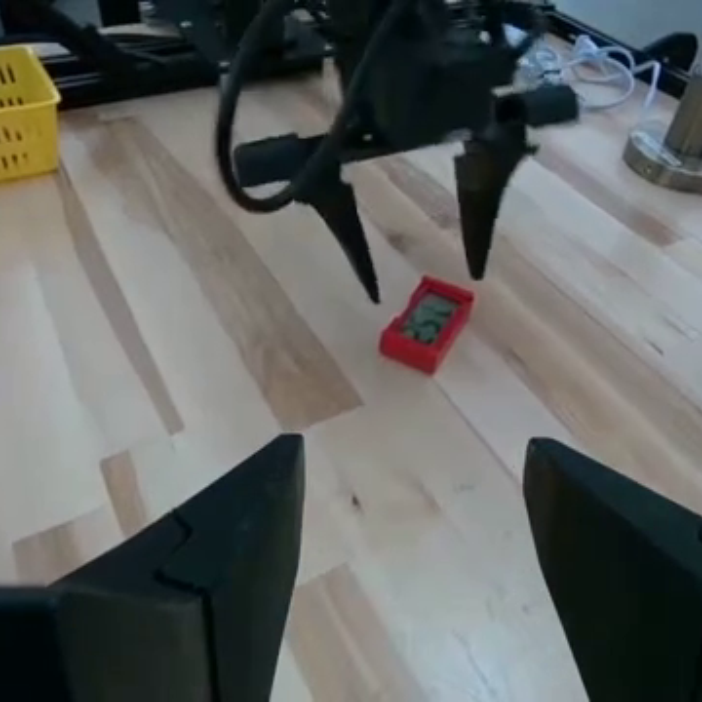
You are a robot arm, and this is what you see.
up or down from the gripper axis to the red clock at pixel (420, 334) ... Down.
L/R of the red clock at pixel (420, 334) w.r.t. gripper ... Right.
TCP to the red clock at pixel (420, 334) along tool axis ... 24.0 cm.
